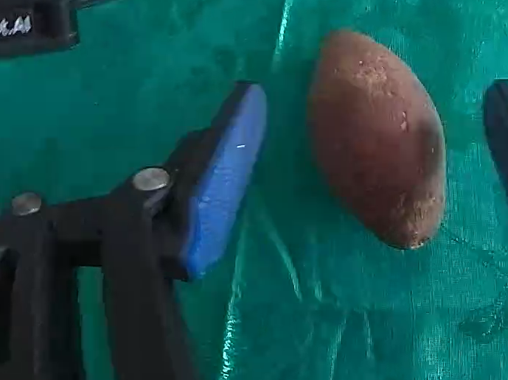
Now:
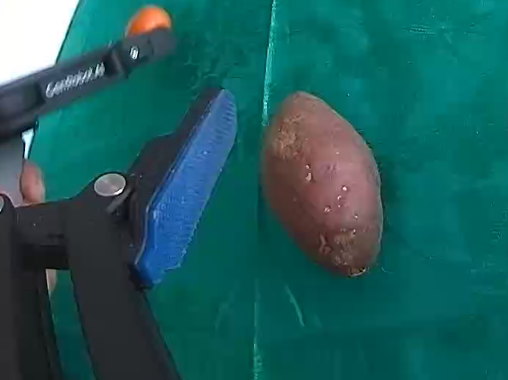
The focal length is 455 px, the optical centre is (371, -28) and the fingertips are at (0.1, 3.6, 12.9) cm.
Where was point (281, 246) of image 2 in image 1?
[310, 198]
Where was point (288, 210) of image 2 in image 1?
[350, 163]
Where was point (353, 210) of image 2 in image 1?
[426, 178]
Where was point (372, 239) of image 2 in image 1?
[436, 213]
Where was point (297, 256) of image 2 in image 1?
[332, 213]
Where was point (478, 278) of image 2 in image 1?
[507, 270]
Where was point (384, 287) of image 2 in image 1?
[407, 263]
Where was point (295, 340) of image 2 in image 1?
[287, 309]
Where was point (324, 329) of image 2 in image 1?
[325, 301]
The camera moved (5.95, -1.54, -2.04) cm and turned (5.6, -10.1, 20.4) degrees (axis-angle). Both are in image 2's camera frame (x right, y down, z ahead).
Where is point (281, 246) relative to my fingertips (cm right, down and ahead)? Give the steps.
In image 1: (310, 198)
Lens distortion: too large to triangulate
Estimated depth ≈ 15.3 cm
Right of the camera ≈ -3.5 cm
Down from the camera ≈ 10.8 cm
From the fingertips = (right, down, depth) − fingertips = (-3.5, 10.8, 15.3) − (0.1, 3.6, 12.9) = (-3.6, 7.2, 2.4) cm
If I closed now, would that point be between the fingertips? no
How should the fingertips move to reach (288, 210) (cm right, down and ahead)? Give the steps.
In image 1: (350, 163)
Lens distortion: significant, but it mostly cancels in the depth
Without the rotation = (350, 163) rotated by (-5.6, 10.1, -20.4) degrees = (511, 202)
Parallax in x = 511 − 288 = 223 px
Pixels from centre = 511 − 371 = 140 px
Depth = (focal length × move right − pixels from centre × move ahead) ÷ parallax = (455 × 5.95 − 140 × (-2.04)) ÷ 223 = (2707.25 − (-285.6)) ÷ 223 = 2992.85 ÷ 223 = 13.4 cm
Right of the camera ≈ -2.8 cm
Down from the camera ≈ 7.8 cm
From the fingertips = (right, down, depth) − fingertips = (-2.8, 7.8, 13.4) − (0.1, 3.6, 12.9) = (-2.9, 4.2, 0.5) cm
If I closed now, would that point be between the fingertips? no
